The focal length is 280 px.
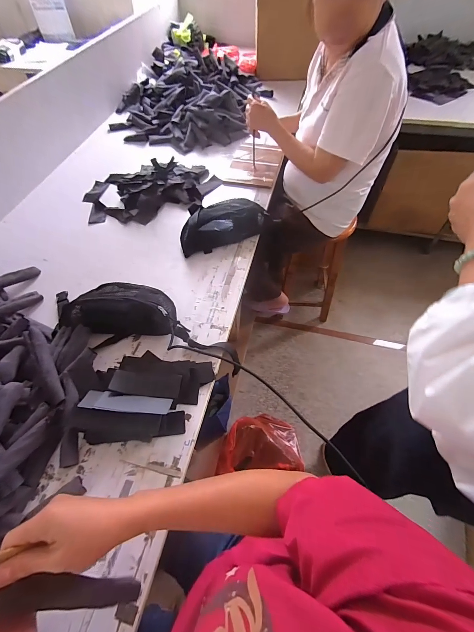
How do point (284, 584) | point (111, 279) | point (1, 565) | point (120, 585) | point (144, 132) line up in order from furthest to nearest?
1. point (144, 132)
2. point (111, 279)
3. point (120, 585)
4. point (1, 565)
5. point (284, 584)

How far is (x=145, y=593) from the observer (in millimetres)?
433

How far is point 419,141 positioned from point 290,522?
5.297ft

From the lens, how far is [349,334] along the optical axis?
59.51 inches

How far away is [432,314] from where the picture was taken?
1.037 feet

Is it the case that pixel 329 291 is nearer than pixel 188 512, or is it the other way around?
pixel 188 512

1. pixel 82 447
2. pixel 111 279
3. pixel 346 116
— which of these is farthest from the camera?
pixel 111 279

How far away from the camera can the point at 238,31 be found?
62.00 inches

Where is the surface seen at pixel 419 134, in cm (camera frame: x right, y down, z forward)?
(82.7, -82.1, 125.3)

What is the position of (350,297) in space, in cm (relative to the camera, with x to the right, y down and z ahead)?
(61.9, -10.1, 151.7)

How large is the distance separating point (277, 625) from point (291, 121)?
1.19 meters

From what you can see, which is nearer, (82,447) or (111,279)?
(82,447)

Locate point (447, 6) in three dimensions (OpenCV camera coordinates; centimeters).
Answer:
(115.0, -168.9, 151.1)

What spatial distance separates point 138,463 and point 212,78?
5.538ft

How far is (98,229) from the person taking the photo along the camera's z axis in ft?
2.99

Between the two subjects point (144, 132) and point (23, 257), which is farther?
point (144, 132)

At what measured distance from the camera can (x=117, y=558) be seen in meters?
0.46

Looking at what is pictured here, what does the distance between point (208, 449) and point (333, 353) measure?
2.520 ft

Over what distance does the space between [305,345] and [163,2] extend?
83.73 inches

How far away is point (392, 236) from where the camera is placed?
4.332 feet

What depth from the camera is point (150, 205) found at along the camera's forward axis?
3.067 feet

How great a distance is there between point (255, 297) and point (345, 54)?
83.1 centimetres

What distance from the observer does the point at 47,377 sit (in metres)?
0.57
